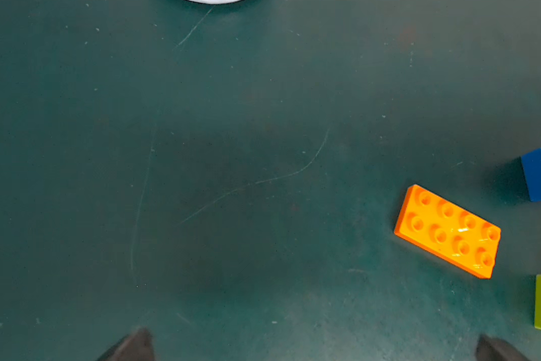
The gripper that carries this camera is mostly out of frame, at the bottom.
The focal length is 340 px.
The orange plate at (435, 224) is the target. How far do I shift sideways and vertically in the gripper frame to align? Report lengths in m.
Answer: right 0.074 m, down 0.037 m
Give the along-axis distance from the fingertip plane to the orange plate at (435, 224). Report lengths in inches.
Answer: around 4.3 in
